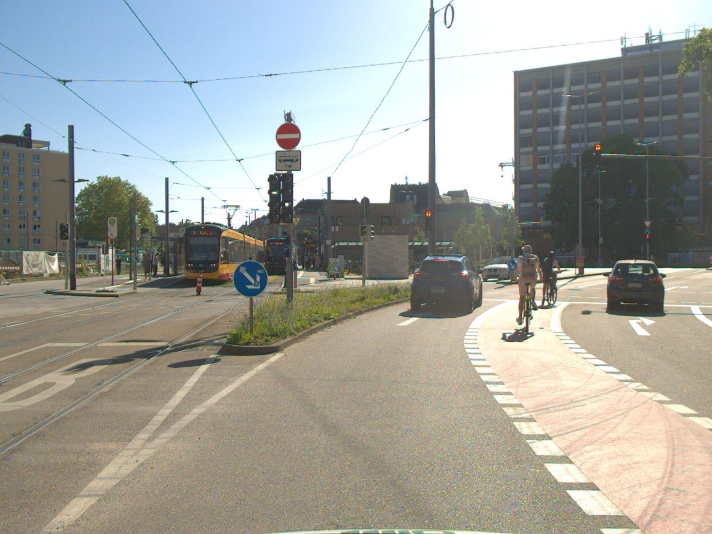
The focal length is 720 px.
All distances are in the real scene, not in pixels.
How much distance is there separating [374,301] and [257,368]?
1152 cm

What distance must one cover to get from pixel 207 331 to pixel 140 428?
860cm

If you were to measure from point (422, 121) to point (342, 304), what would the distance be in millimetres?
13211

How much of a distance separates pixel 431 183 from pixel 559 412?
22.7 m

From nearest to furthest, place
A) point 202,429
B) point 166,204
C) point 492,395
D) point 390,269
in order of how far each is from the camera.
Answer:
point 202,429 → point 492,395 → point 390,269 → point 166,204

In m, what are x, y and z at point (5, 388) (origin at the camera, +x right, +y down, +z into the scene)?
(-4.20, 1.39, 8.65)

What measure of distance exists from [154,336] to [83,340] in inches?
50.9

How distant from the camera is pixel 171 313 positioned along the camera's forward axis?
20.0m

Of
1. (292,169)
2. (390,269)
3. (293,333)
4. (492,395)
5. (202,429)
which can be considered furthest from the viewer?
(390,269)

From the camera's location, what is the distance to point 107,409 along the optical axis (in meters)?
7.41

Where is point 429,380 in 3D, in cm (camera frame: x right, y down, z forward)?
(96, 140, 937)

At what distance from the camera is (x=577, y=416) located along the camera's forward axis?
23.5 feet

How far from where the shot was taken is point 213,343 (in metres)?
12.8

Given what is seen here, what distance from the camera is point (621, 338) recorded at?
14.2m

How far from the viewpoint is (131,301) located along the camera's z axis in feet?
86.0

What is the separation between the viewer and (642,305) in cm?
2328

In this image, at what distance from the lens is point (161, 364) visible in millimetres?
10444

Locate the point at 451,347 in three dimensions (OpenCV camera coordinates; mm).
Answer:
(1669, 1337, 12533)

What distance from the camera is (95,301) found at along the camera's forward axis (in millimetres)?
26532

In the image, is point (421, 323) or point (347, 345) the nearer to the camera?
point (347, 345)

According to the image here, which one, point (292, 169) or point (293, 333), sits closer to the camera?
point (293, 333)

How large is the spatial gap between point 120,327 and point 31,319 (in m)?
3.77

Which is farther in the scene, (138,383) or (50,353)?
(50,353)
